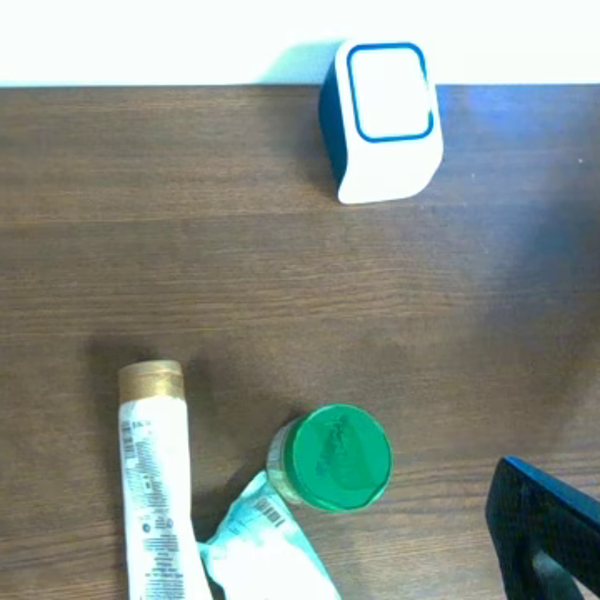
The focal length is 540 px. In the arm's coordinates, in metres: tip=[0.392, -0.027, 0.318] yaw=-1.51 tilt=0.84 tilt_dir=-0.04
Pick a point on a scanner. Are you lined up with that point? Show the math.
Scanner: pixel (382, 120)
Going straight down, the gripper lands at: (174, 511)
Offset right in the picture ≈ 0.161 m
Offset up in the picture ≈ 0.310 m
Picture right, in the arm's axes = (cos(yaw), sin(yaw)) = (cos(-1.51), sin(-1.51)) = (0.061, -0.998)
Picture up, in the arm's axes = (-sin(yaw), cos(yaw)) = (0.998, 0.061)
Move = offset right · picture right + offset up · picture up = 0.161 · (0.061, -0.998) + 0.310 · (0.998, 0.061) = (0.319, -0.142) m
New position = tip + move = (0.392, -0.027) + (0.319, -0.142) = (0.711, -0.169) m
Distance to move = √(0.319² + (-0.142)²) = 0.349 m
Lined up (within 0.02 m)? 0.349 ≥ 0.02, so no
